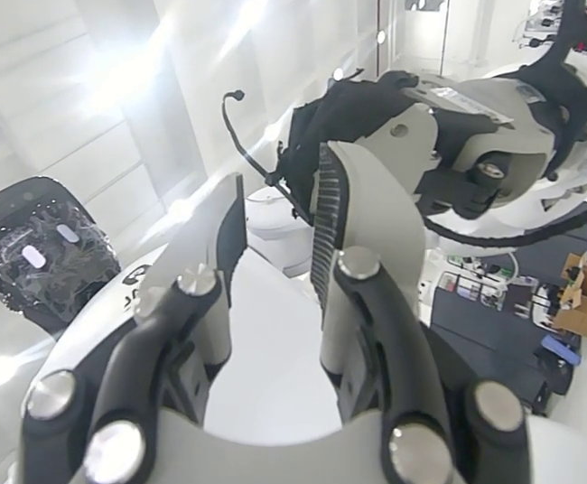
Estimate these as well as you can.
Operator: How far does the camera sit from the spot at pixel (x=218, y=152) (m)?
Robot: 5.77 m
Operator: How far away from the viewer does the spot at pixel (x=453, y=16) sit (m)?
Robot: 6.67 m
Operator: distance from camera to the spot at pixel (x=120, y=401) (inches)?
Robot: 3 in
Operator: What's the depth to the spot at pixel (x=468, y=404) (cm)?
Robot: 7 cm
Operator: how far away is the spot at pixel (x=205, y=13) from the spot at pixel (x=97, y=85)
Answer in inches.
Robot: 67 in
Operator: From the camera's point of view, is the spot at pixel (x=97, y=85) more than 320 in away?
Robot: No
